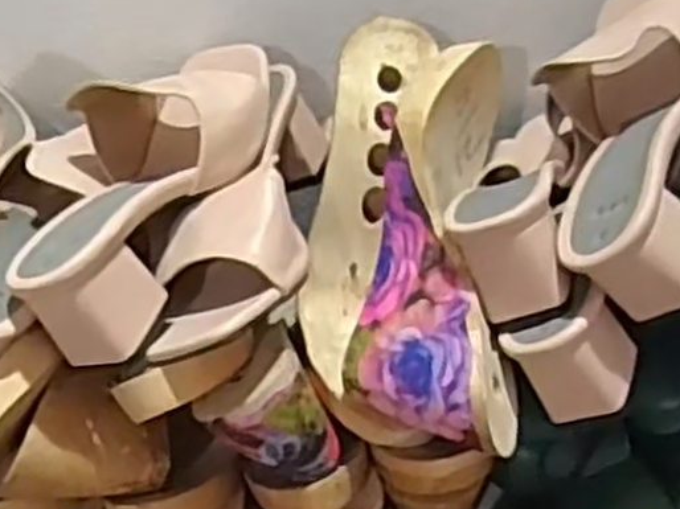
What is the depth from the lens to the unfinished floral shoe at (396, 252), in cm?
57.6
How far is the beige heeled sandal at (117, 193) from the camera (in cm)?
55.2
